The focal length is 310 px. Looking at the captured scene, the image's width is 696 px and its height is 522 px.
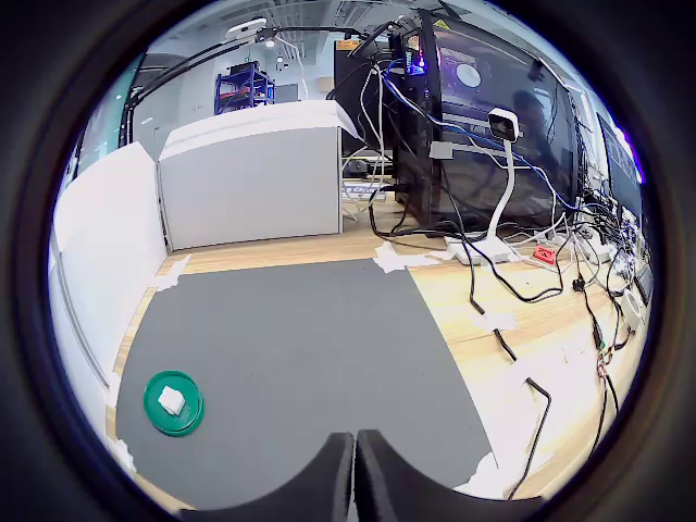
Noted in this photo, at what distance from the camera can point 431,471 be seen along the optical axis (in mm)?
173

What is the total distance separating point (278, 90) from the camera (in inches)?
190.78

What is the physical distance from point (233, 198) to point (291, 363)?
319 millimetres

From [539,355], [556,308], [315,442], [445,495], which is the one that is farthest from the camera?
[556,308]

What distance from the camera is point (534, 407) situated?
0.205 m

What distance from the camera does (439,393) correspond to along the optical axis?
9.72 inches

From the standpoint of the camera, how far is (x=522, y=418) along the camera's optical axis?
0.653 feet

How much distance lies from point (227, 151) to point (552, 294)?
56.4cm

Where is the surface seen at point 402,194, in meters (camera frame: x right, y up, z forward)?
(0.108, 0.158, 0.627)

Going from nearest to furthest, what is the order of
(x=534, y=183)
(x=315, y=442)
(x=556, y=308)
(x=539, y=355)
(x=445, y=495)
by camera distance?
(x=445, y=495) → (x=315, y=442) → (x=539, y=355) → (x=556, y=308) → (x=534, y=183)

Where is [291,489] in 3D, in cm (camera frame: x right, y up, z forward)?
(-1.1, -4.0, 3.9)

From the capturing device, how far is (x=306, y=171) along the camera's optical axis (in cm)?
47.2

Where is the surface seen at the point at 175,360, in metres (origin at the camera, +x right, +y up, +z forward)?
(-0.200, -0.104, 0.274)

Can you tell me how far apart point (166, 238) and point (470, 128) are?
59.3 centimetres

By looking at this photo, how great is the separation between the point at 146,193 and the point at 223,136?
172 millimetres

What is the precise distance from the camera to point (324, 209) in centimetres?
51.2

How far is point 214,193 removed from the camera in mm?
464

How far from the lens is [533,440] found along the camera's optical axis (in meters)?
0.168

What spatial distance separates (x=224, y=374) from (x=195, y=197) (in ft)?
1.103

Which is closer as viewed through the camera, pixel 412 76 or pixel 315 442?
pixel 315 442

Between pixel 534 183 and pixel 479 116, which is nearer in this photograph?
pixel 479 116

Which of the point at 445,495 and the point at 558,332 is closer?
the point at 445,495

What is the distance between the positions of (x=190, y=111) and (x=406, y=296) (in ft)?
15.191
